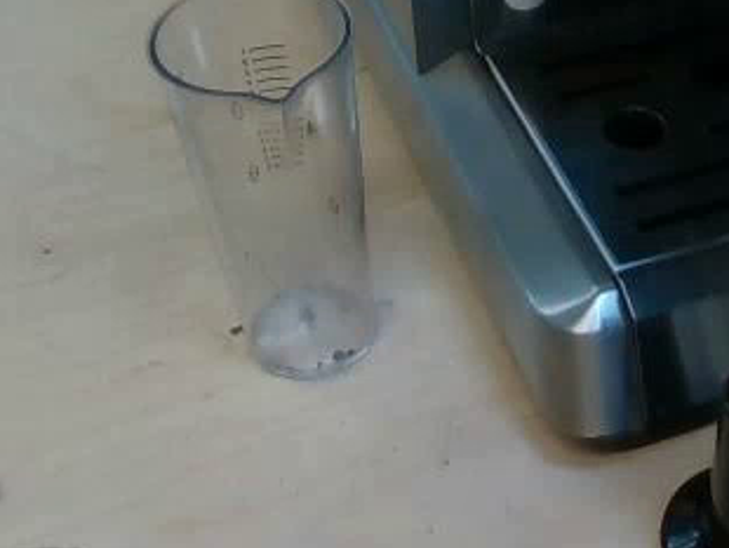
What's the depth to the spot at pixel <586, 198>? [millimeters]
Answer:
It's roughly 401 mm from the lens.
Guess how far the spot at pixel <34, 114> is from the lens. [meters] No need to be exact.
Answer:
The depth is 0.55 m.
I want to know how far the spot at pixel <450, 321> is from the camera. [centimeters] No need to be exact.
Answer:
It's roughly 45 cm from the lens.
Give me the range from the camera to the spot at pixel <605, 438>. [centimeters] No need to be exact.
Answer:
Looks like 41 cm.
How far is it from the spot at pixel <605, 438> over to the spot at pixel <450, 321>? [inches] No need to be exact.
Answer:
My estimate is 3 in.
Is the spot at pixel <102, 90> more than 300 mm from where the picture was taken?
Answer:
Yes.
